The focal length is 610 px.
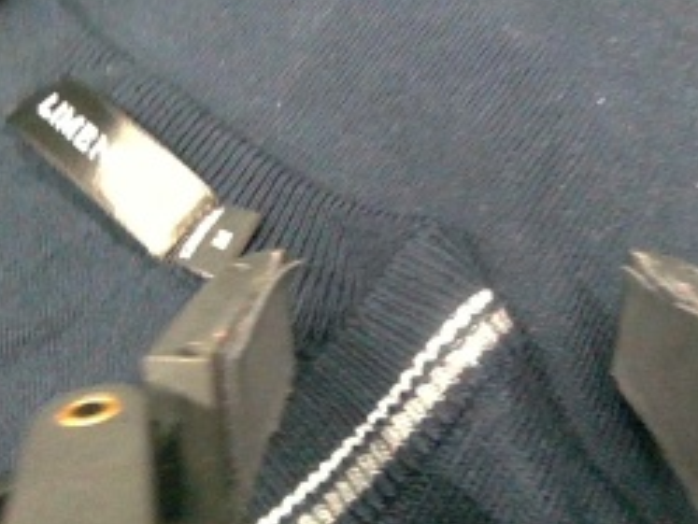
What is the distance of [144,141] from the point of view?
0.119 meters

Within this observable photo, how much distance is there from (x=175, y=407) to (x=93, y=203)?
0.200ft

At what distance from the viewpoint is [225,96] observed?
14.2 centimetres

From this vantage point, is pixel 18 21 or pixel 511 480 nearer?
pixel 511 480

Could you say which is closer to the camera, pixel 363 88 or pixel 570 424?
pixel 570 424

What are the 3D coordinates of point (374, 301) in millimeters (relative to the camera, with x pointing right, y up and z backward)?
(4, -6, -95)

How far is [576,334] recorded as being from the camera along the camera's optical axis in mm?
89

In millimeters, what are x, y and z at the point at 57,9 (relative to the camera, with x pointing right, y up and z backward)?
(-71, 62, -159)

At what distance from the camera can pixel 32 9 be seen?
0.525 ft

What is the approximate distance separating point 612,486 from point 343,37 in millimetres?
107

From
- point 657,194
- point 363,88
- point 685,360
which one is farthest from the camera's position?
point 363,88

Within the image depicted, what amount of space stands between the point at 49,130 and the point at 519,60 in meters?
0.096

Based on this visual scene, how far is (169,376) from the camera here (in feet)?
0.231

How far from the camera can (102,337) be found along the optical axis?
10.5cm

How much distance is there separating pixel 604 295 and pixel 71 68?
0.418ft

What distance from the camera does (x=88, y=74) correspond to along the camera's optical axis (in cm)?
14.7

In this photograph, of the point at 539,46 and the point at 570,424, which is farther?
the point at 539,46

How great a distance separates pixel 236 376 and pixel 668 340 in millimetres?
54

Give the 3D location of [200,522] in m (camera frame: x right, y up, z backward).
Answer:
(-0.017, -0.031, -0.072)

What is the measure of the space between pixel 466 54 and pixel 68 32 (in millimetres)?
97

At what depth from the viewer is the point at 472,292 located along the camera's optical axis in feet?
0.297

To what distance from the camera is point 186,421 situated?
0.232 feet

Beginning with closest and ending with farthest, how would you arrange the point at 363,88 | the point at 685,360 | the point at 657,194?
the point at 685,360 < the point at 657,194 < the point at 363,88
